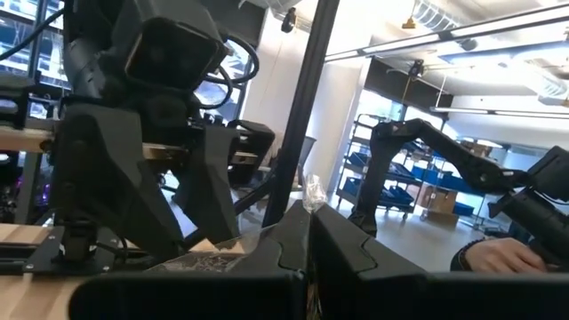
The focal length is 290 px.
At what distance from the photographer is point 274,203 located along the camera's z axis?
2.071 feet

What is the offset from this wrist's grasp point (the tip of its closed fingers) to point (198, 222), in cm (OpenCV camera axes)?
(-6.0, 1.5, 5.5)

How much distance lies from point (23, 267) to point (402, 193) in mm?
5504

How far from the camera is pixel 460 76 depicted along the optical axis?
194.93 inches

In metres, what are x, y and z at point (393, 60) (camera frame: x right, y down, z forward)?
(1.900, -1.808, 5.088)

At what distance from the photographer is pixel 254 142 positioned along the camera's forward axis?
224mm

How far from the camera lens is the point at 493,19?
295.2cm

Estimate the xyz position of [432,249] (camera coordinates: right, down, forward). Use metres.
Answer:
(1.936, 1.149, 3.789)

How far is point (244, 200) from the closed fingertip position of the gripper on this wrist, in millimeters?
510

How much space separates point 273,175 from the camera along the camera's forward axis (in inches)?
24.42

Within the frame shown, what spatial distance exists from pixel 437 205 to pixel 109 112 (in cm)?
604.5

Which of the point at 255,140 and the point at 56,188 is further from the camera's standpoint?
the point at 255,140

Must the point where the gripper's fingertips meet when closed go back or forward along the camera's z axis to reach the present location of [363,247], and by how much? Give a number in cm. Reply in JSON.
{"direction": "back", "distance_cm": 4.1}

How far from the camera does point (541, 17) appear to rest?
2679 mm

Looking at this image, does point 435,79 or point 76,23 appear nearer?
point 76,23

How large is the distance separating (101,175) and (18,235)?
647 millimetres

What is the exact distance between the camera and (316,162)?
15.814ft

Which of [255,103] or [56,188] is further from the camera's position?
[255,103]

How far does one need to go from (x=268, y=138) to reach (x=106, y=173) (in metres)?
0.118

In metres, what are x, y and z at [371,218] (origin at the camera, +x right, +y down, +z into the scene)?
(0.215, 0.141, 0.731)

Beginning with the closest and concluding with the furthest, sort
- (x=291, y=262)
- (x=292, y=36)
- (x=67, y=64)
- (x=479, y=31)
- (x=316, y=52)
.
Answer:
(x=291, y=262), (x=67, y=64), (x=316, y=52), (x=479, y=31), (x=292, y=36)

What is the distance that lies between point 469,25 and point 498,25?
0.266 m

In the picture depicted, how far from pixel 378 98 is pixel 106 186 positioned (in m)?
5.591

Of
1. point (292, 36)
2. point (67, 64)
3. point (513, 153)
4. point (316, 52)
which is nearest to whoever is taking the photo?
point (67, 64)

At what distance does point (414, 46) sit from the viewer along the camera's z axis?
12.301 ft

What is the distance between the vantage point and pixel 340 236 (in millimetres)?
75

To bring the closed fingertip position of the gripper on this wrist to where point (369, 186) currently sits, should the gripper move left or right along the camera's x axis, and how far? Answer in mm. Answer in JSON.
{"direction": "right", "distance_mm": 196}
